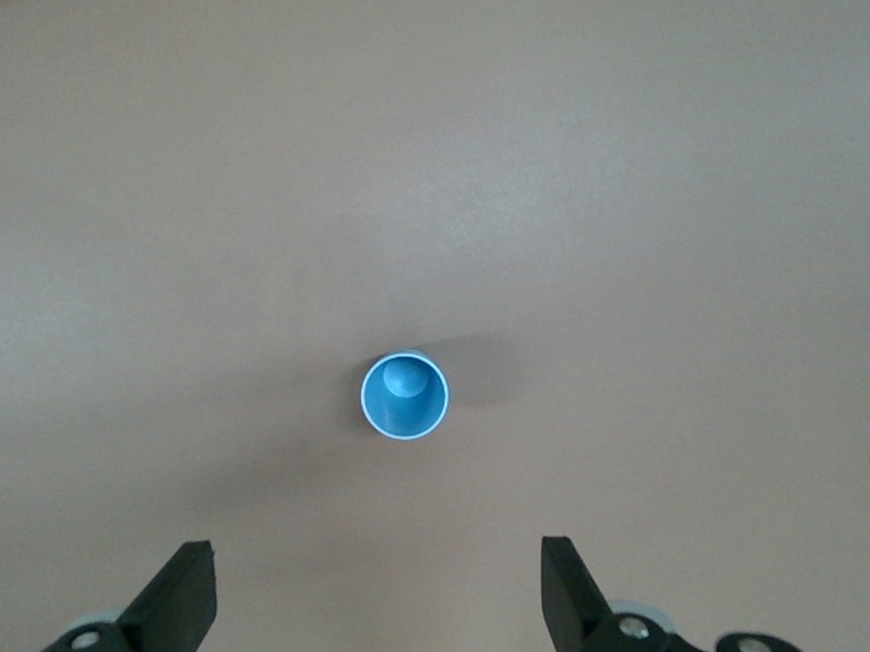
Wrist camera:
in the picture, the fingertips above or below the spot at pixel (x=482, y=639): Above.
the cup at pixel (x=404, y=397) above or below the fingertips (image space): Above.
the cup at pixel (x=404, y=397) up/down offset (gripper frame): Down: 4 cm.
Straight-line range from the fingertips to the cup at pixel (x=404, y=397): 43 cm.
